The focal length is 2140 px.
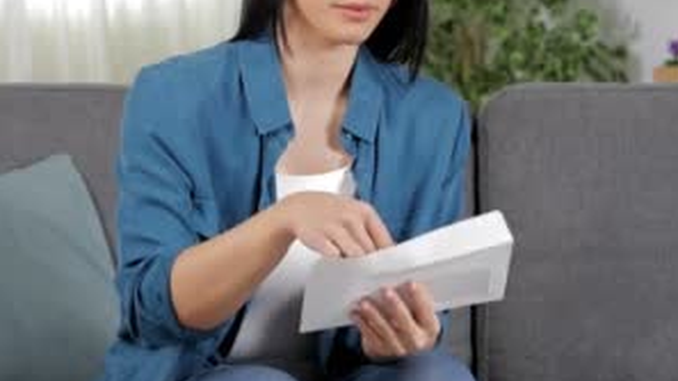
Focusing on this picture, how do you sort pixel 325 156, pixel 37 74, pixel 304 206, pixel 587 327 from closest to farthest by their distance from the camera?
pixel 304 206 < pixel 325 156 < pixel 587 327 < pixel 37 74

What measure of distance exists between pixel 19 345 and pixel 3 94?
1.48 feet

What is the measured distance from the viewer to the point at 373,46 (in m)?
2.50

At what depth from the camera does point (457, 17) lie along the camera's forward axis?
645 centimetres

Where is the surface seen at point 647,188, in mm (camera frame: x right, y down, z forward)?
(426, -3, 2972)

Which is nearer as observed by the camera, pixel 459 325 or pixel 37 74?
pixel 459 325

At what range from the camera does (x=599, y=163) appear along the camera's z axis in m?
2.97

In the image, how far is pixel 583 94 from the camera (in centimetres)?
301

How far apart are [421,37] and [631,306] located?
63cm

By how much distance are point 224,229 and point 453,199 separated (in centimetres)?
27

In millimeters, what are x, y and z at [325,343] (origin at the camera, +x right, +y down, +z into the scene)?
(-15, 167, 2340)

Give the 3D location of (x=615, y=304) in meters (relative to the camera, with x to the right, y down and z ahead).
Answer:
(0.38, 0.16, 2.92)

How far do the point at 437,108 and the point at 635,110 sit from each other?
611mm

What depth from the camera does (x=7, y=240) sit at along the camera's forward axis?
9.51 feet

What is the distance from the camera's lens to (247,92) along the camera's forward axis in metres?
2.40

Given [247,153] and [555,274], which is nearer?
[247,153]

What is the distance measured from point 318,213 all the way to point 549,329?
962 mm

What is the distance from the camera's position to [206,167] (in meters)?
2.36

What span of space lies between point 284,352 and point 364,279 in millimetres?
331

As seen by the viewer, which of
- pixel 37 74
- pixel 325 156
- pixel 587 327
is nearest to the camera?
pixel 325 156

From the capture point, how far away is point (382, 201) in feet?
7.89

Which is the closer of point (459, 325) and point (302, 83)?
point (302, 83)

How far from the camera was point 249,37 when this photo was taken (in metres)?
2.44
